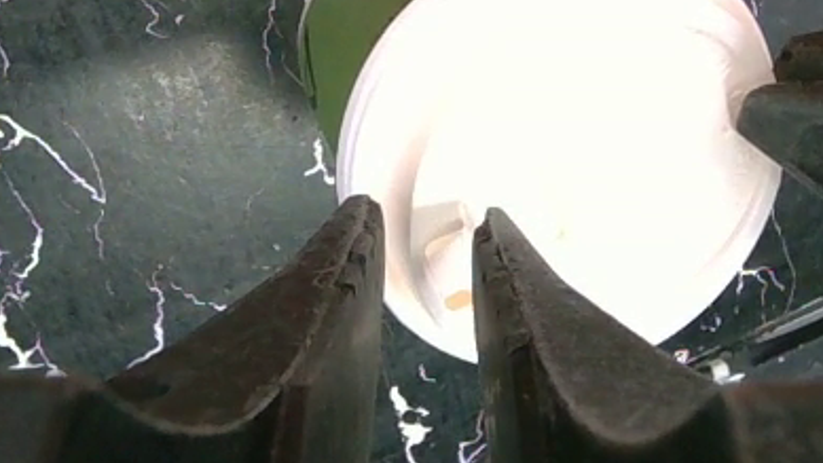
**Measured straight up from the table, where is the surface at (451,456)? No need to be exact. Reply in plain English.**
Its height is 0cm.

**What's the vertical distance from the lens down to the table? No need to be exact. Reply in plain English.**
It's 26cm up.

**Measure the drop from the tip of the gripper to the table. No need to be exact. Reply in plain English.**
The drop is 13cm.

